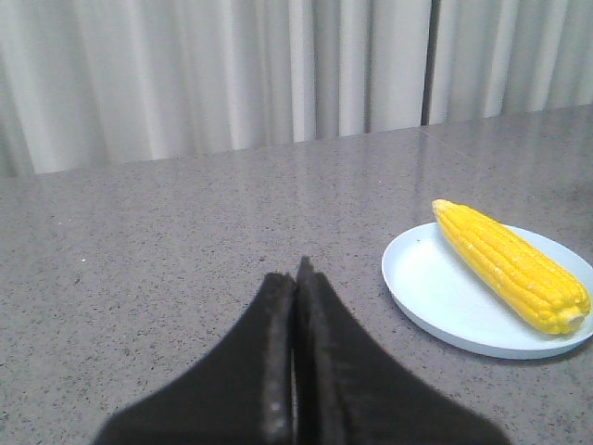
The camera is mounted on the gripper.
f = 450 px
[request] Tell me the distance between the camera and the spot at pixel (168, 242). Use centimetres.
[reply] around 50.7 centimeters
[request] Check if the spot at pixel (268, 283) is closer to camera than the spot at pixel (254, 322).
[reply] nope
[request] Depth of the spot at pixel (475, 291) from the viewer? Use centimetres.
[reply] around 40.8 centimeters
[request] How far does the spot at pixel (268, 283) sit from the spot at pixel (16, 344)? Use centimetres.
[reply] around 35.7 centimeters
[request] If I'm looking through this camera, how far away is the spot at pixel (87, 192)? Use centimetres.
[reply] around 63.5 centimeters
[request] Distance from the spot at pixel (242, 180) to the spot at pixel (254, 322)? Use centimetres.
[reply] around 56.7 centimeters
